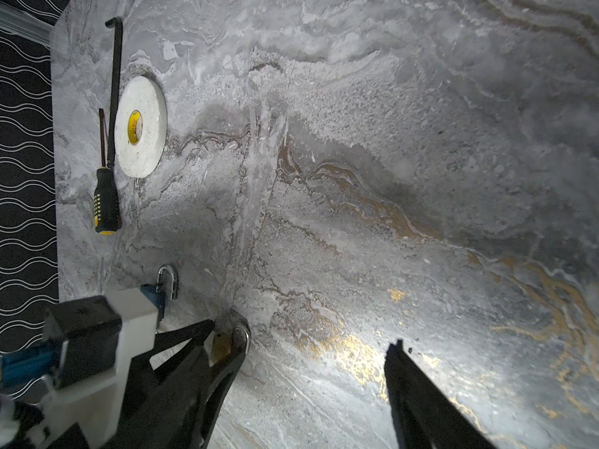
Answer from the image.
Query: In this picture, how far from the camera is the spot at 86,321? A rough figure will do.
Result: approximately 0.13 meters
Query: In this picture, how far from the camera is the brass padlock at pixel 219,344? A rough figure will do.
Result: approximately 0.26 meters
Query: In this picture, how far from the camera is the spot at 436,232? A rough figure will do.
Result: approximately 0.15 meters
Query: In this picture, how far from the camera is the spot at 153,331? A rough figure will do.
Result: approximately 0.15 meters
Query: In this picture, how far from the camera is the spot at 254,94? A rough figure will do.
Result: approximately 0.22 meters
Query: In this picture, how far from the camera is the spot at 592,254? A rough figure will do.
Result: approximately 0.11 meters
